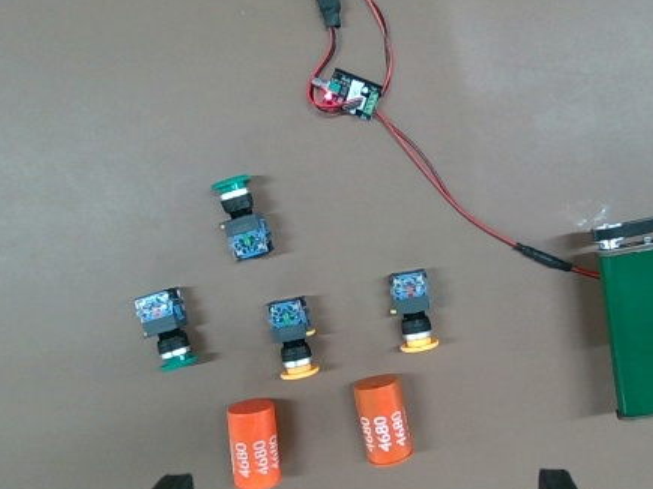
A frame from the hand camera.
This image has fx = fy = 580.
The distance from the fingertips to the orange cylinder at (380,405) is 399 mm.
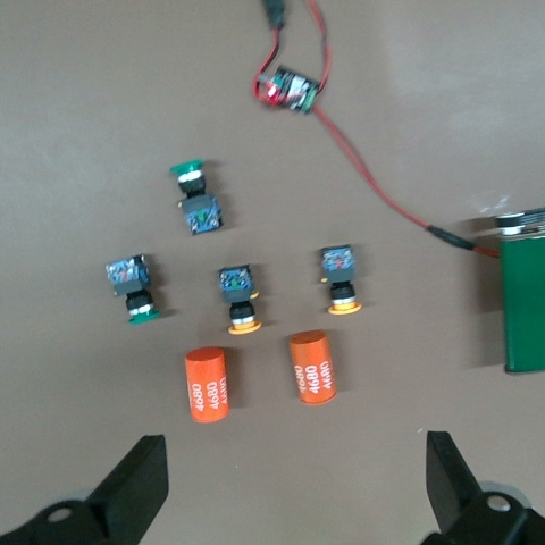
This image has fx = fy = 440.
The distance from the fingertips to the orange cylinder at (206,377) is 382 mm.
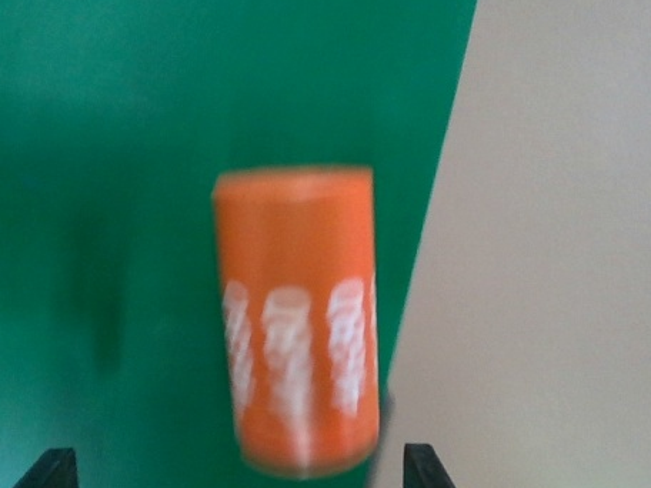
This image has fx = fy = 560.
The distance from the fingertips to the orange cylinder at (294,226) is 73 mm.
